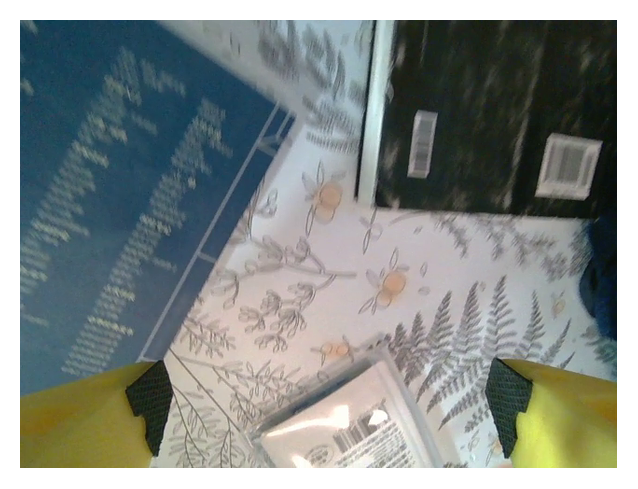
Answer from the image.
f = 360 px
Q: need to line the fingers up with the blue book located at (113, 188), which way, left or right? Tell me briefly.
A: Should be left.
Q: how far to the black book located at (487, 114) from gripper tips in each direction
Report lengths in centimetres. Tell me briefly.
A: It's 7.1 cm right, 5.4 cm up and 10.1 cm forward.
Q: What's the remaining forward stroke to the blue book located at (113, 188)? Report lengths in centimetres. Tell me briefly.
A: 5.3 cm along the approach axis.
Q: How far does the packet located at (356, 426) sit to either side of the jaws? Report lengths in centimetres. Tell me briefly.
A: Estimate: 1.7 cm right.
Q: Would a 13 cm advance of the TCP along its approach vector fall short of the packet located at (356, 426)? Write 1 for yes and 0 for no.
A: 0
